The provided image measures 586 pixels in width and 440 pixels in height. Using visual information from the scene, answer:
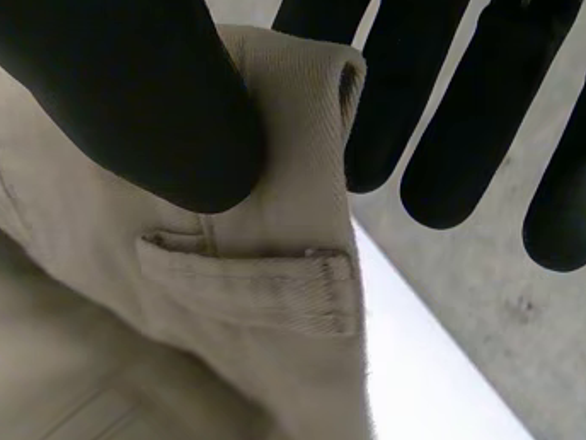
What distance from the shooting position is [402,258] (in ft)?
2.209

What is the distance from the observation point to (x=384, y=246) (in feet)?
2.245

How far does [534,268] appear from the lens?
1.967ft

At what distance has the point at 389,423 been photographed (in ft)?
1.502

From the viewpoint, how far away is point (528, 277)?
60.1 centimetres

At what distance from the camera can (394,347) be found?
550 mm

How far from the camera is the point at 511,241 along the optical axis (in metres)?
0.609

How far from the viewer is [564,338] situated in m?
0.584

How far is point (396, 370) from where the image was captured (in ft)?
1.714
